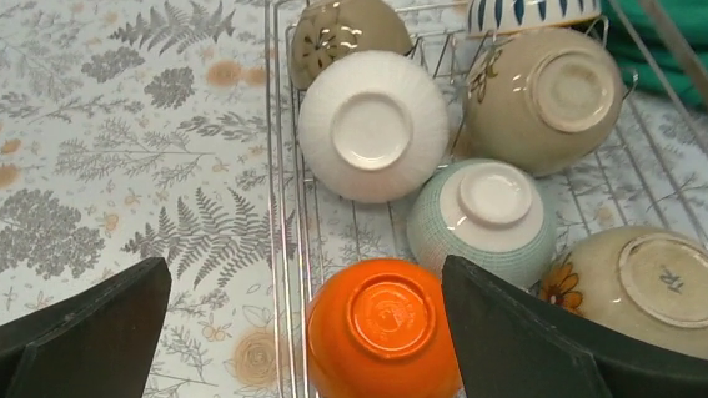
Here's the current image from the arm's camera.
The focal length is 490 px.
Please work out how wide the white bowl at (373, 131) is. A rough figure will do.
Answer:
4 inches
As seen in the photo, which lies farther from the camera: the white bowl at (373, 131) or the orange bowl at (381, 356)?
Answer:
the white bowl
